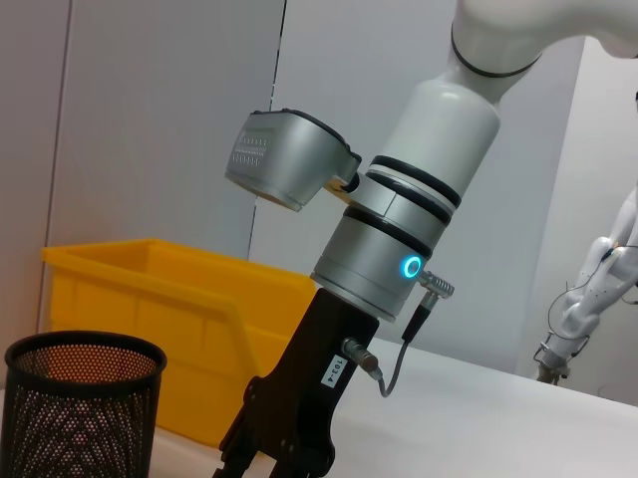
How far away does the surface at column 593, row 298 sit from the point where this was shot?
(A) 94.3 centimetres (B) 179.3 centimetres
(B)
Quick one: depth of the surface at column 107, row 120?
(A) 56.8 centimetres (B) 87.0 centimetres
(A)
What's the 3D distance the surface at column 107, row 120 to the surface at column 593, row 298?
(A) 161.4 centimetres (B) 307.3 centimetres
(A)
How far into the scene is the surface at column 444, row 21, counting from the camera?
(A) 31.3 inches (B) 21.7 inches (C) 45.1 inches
(A)
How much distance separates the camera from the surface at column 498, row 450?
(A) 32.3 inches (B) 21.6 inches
(B)
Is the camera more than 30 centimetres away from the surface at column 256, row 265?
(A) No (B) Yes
(B)
